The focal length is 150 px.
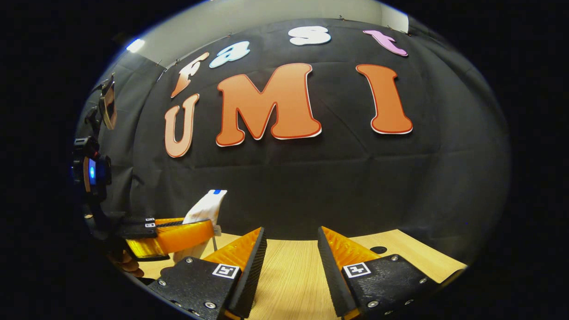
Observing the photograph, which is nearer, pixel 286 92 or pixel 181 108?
pixel 286 92

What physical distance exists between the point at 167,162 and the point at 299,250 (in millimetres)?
785

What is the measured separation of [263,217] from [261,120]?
375 millimetres

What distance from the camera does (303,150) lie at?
1.450ft

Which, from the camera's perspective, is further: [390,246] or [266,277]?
[390,246]

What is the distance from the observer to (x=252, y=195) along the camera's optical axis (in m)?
0.49

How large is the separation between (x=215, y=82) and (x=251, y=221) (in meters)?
0.67

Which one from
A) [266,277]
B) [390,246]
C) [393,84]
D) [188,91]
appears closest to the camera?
[266,277]

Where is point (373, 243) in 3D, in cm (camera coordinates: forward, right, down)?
(31.5, 26.3, 27.9)

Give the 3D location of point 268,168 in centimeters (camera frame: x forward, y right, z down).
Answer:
(47.7, -5.2, 2.9)

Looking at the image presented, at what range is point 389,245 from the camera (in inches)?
10.70

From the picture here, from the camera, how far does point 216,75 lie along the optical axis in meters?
0.53

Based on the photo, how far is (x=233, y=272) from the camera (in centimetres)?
5.9

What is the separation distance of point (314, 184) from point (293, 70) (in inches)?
17.47

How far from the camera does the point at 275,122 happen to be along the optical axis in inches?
18.12

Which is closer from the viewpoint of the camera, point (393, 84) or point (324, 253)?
point (324, 253)

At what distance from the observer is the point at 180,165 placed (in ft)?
1.93

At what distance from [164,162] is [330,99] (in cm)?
87.1

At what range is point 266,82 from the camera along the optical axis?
459 mm

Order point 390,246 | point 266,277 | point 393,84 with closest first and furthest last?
point 266,277
point 390,246
point 393,84

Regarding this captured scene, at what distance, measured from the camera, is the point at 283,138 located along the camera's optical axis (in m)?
0.46

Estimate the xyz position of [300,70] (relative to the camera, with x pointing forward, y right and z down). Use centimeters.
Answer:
(42.5, 5.1, -35.0)

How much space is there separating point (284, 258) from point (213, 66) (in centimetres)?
95.2
